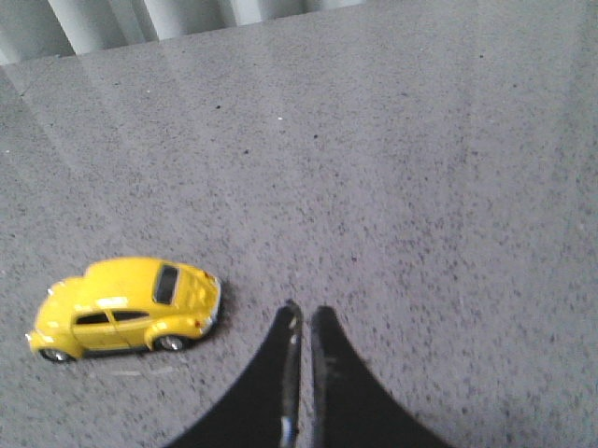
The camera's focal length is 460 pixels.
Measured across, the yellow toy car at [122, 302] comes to 49 mm.
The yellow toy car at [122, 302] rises 37 mm from the table.
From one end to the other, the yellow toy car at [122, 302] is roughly 101 mm.
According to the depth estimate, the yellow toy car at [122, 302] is 241 mm from the camera.
